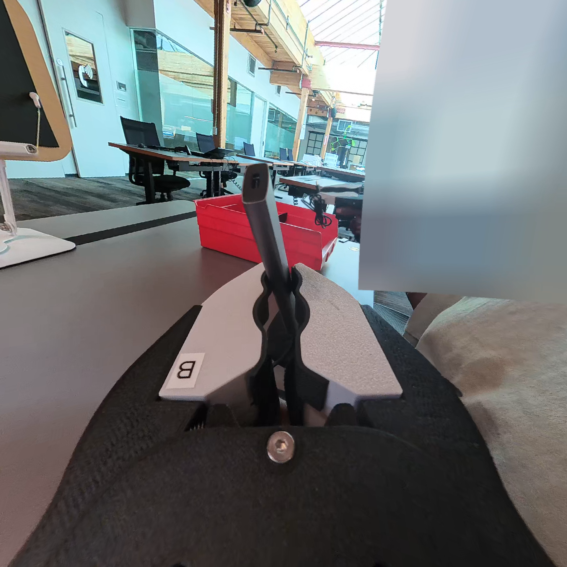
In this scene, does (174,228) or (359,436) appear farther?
(174,228)

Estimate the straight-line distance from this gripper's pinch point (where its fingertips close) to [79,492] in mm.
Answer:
116

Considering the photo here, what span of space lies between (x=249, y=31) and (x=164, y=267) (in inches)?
253.25

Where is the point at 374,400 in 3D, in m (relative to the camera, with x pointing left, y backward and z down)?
(-0.024, -0.062, 0.030)

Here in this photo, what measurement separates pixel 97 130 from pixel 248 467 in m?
5.921

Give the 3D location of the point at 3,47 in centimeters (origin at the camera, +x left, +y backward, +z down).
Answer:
(40.8, -34.7, -34.4)

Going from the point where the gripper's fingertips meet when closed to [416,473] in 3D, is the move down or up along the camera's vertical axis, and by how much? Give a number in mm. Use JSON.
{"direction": "down", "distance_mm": 46}

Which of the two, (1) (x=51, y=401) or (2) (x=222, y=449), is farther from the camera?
(1) (x=51, y=401)

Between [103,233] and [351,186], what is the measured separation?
21.63 inches

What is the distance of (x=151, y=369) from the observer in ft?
0.230

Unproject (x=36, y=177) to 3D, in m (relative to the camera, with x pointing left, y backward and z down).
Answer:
(3.794, -3.654, -1.631)

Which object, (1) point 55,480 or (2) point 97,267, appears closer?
(1) point 55,480

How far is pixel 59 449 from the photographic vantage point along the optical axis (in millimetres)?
174

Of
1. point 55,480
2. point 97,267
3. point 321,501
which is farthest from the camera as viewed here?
point 97,267

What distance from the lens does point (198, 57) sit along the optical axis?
4.944 meters

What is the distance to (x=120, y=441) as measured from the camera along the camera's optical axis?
0.054 meters

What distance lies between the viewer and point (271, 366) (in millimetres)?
258

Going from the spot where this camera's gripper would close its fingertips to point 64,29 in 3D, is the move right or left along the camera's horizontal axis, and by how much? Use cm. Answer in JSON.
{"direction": "left", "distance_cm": 316.4}

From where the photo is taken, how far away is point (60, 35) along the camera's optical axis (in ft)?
11.228

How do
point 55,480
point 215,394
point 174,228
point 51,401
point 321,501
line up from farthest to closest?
point 174,228 → point 51,401 → point 55,480 → point 215,394 → point 321,501

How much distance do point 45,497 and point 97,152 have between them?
5.774m

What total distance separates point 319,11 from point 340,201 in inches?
272.61

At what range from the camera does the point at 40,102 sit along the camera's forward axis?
0.389 meters

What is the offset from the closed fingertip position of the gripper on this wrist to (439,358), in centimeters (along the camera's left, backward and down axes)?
(-15.0, -8.5, 8.1)

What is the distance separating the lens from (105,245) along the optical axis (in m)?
0.480

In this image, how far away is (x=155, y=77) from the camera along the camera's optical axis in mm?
4446

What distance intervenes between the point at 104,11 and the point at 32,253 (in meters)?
6.004
